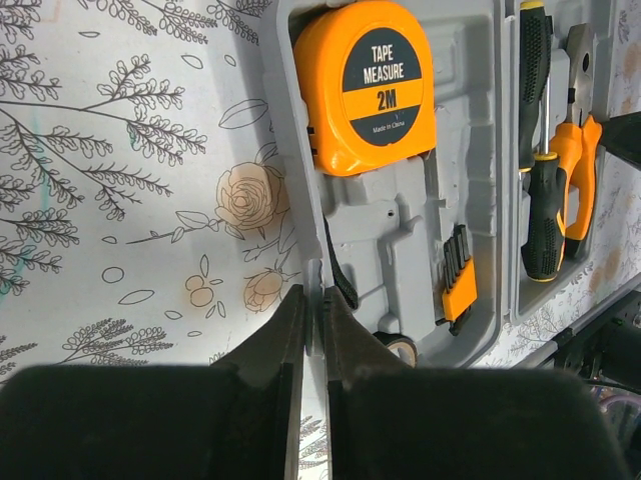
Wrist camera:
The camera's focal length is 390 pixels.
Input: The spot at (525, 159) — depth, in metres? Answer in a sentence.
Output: Seen from the camera, the spot at (525, 159) lies at a depth of 0.217m.
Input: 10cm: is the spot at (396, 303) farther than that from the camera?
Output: yes
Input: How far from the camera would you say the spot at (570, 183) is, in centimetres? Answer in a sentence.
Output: Seen from the camera, the spot at (570, 183) lies at a depth of 26.5cm.
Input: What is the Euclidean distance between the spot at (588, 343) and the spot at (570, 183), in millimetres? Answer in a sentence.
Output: The distance separating the spot at (588, 343) and the spot at (570, 183) is roughly 217mm.
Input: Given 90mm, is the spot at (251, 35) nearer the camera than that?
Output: no
